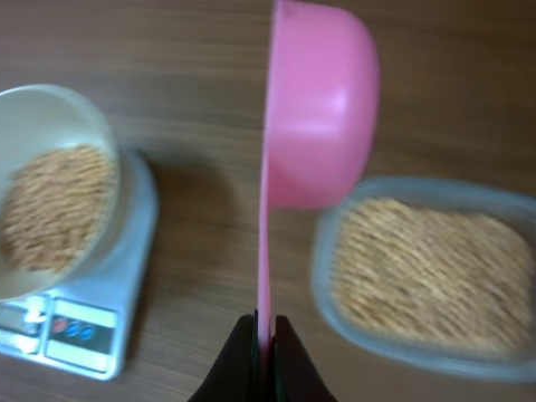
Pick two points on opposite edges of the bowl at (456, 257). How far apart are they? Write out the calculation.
True size ≈ 12.3 cm
Edge pixels: (436, 370), (470, 184)
Size in the image = √((470 − 436)² + (370 − 184)²) = 189 px
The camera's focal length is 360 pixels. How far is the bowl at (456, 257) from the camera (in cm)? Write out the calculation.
Depth = focal length × true size / size in the image = 360 × 12.3 / 189 = 23.4 cm
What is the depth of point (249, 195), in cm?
34.4
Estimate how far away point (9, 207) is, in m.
0.323
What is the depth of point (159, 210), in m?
0.354
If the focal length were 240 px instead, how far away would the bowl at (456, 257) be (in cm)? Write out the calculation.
Depth = focal length × true size / size in the image = 240 × 12.3 / 189 = 15.6 cm
